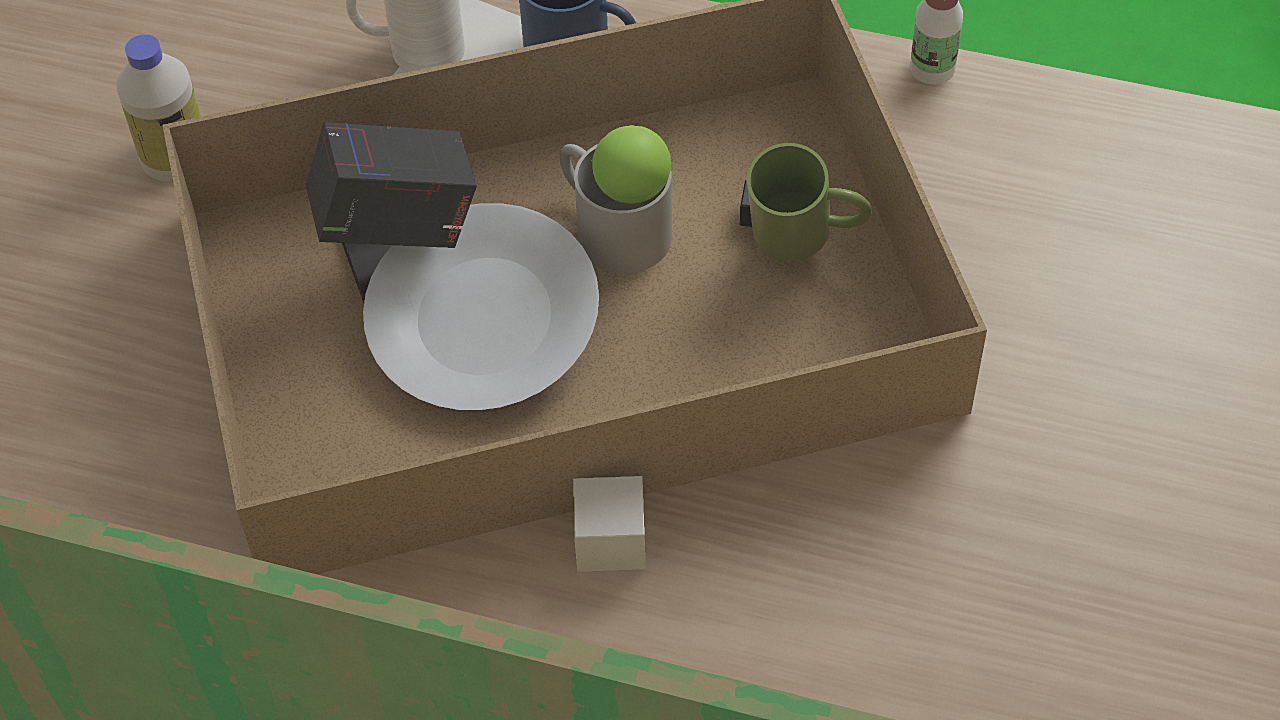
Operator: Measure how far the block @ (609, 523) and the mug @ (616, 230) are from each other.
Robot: approximately 0.29 m
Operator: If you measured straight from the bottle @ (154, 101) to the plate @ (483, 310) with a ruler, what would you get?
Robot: approximately 0.34 m
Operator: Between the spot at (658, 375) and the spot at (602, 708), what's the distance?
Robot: approximately 0.55 m
